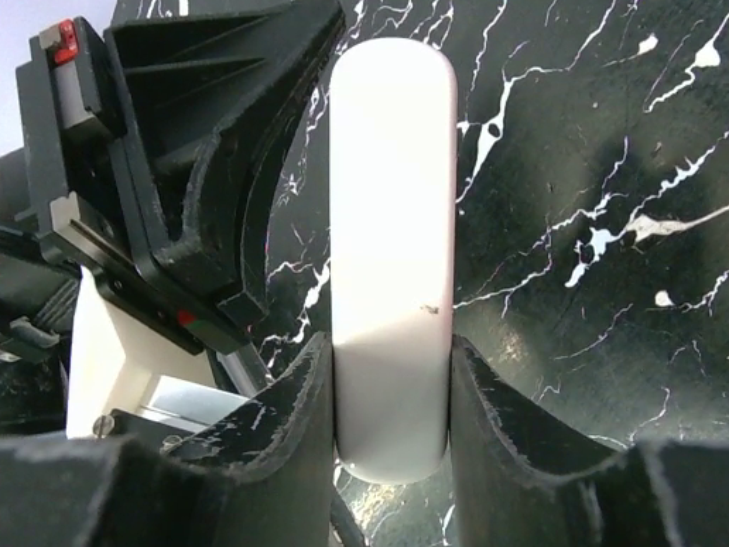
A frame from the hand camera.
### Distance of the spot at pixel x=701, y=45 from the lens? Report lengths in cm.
17.8 cm

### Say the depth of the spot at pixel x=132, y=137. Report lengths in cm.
16.3 cm

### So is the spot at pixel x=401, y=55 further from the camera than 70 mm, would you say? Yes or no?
yes

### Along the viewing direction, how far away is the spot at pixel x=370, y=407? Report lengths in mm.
130 mm

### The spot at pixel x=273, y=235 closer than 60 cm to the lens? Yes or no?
yes

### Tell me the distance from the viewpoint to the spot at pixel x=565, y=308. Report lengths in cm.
21.2 cm

